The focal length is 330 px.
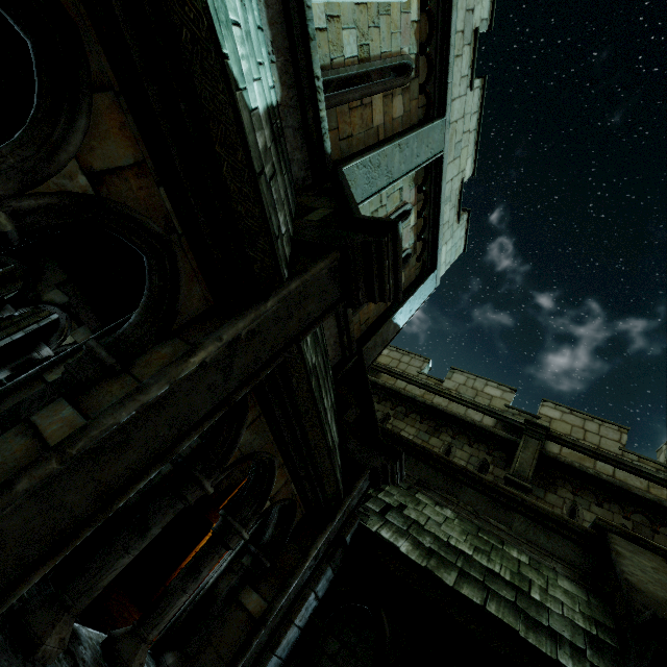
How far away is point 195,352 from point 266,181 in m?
1.15

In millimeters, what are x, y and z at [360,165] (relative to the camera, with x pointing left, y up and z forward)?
(-368, 2330, 4617)

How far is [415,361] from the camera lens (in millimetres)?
12844

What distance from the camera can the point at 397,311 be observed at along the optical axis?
7.05 m

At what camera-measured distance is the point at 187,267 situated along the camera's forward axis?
6.63 ft

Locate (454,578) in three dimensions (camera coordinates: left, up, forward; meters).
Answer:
(-1.45, -2.93, 3.98)

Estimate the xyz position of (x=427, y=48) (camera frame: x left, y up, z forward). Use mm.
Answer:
(-1525, 4607, 5391)

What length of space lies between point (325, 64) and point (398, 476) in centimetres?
541

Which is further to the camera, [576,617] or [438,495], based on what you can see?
[438,495]

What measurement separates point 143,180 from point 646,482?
1204cm

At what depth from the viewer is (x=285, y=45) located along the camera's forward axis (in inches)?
134

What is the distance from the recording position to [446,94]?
6016 millimetres

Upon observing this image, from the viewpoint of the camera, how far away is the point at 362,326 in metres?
6.56

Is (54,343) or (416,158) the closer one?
(416,158)

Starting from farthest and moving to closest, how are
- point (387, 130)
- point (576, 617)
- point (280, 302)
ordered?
point (387, 130)
point (576, 617)
point (280, 302)

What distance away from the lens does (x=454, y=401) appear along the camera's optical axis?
36.4 feet

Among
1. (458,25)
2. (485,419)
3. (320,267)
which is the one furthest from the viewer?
(485,419)

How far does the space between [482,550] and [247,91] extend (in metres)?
5.84

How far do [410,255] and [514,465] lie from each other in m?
6.51

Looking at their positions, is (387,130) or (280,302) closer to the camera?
(280,302)

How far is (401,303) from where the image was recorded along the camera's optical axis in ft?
23.7

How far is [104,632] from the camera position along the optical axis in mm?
5586

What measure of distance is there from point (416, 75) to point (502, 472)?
9.64m
